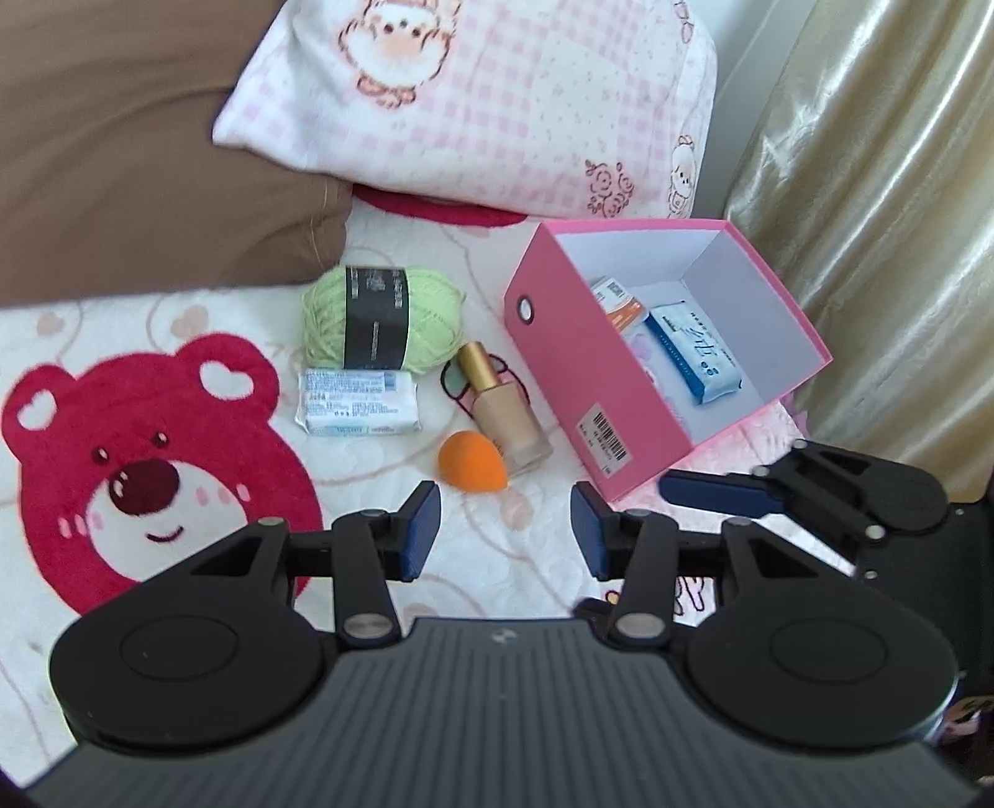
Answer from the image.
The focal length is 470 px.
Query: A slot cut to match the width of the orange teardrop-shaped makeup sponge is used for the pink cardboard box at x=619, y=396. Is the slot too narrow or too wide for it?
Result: Too narrow.
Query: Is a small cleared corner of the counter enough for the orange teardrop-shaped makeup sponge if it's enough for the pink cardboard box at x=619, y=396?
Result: Yes.
